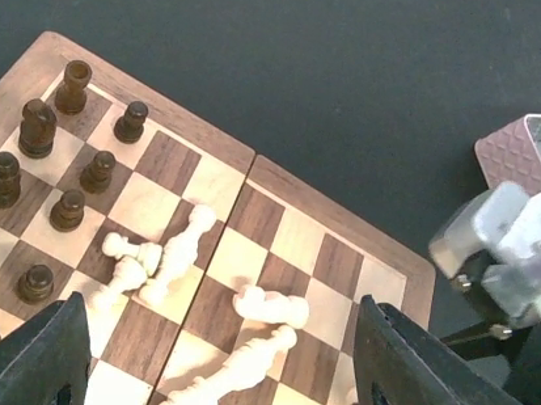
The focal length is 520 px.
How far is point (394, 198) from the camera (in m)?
0.38
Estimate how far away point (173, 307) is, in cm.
25.4
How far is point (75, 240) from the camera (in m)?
0.25
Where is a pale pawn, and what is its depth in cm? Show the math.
Location: (254, 304)
Edges: (267, 323), (274, 291)
Apparent size = √((274 - 267)² + (323 - 291)²) = 33 px
Physical size ≈ 1.6 cm
Depth = focal length × physical size / apparent size = 520 × 1.6 / 33 = 25.2 cm
